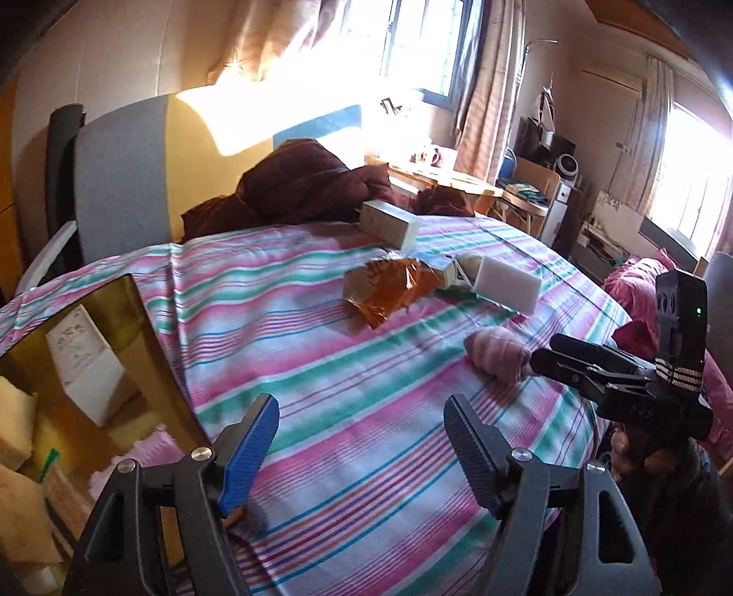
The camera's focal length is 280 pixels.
When pixel (236, 133) and pixel (147, 254) are compared by distance to the camera, the closer is pixel (147, 254).
The camera sees pixel (351, 140) at a depth of 0.895 meters.
Pixel (360, 235) appears at a camera distance of 0.450 meters.
The distance from the camera to pixel (234, 430) is 0.087 meters.
The actual distance between pixel (351, 140) and pixel (234, 430) is close to 1.076 meters.
A string stretched from pixel (236, 133) to pixel (481, 121) would measure 1.342 meters.
